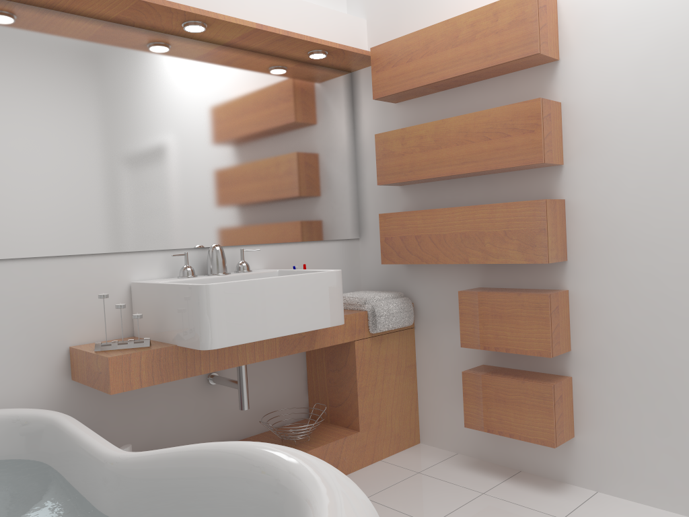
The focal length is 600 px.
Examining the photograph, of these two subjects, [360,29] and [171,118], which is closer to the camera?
[171,118]

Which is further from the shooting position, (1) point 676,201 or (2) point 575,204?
(2) point 575,204

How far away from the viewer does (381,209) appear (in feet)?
10.1

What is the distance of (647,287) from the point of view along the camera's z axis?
216 cm

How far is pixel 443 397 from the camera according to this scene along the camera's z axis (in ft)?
9.42

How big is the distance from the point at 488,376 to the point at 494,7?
4.89ft

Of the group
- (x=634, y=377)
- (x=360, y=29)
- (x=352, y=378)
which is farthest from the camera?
(x=360, y=29)

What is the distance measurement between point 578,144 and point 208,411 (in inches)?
73.9

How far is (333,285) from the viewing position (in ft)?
7.70

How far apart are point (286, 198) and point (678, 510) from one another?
2032mm

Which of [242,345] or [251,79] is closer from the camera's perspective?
[242,345]

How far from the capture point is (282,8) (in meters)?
2.70

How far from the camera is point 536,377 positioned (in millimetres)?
2419

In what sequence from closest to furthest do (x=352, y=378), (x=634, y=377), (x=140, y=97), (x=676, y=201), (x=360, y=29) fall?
(x=676, y=201), (x=634, y=377), (x=140, y=97), (x=352, y=378), (x=360, y=29)

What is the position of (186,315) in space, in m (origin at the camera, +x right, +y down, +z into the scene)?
(-0.54, 0.19, 2.03)

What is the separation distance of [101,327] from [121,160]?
2.12ft

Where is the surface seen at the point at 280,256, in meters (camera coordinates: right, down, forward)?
(-0.30, -0.01, 2.85)

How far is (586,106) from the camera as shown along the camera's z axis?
2.28 metres

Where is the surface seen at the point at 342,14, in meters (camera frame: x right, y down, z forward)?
(-0.01, -1.21, 2.96)

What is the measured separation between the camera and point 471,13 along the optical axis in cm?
244

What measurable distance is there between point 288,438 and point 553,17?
2.04 meters

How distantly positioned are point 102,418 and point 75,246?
0.66 m

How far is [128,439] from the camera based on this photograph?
2.33m
